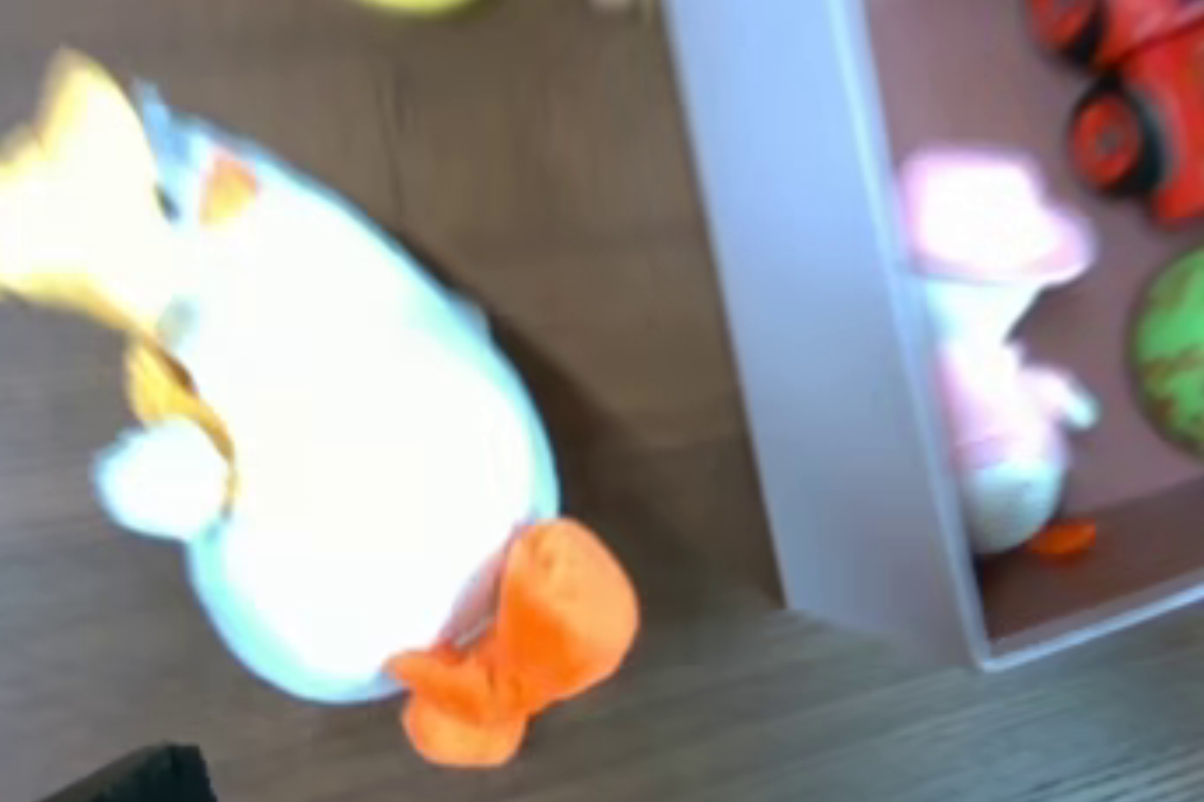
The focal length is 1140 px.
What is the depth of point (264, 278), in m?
0.22
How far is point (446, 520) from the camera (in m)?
0.20
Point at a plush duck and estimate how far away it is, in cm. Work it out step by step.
Location: (327, 457)
Endpoints: (34, 123), (553, 703)
Size in the image = √((553 − 34)² + (703 − 123)²) = 778 px
Actual size ≈ 14.5 cm
Distance from the camera = focal length × actual size / size in the image = 1140 × 14.5 / 778 = 21.2 cm
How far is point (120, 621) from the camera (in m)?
0.25
